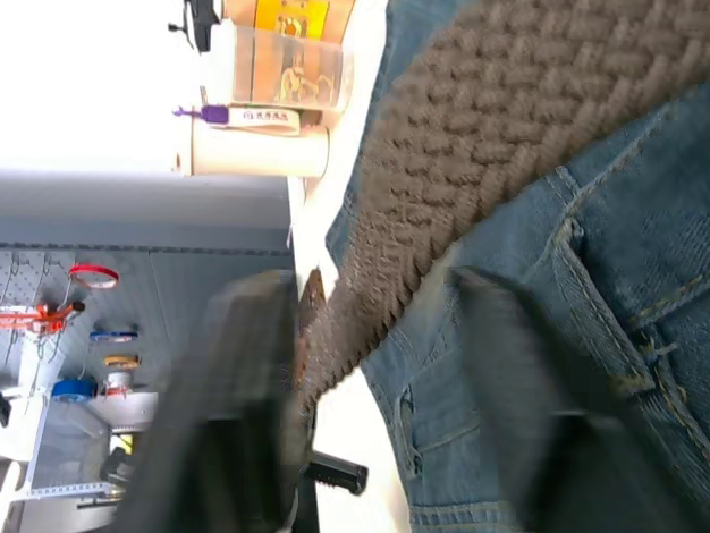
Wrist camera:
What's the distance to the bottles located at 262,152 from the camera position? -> 53.4 centimeters.
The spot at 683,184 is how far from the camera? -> 12.5 centimeters.
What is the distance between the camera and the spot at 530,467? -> 6.3 centimeters.
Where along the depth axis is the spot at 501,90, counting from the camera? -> 6.7 centimeters.
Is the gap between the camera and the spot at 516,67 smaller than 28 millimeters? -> No.
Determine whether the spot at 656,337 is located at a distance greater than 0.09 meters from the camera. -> Yes.
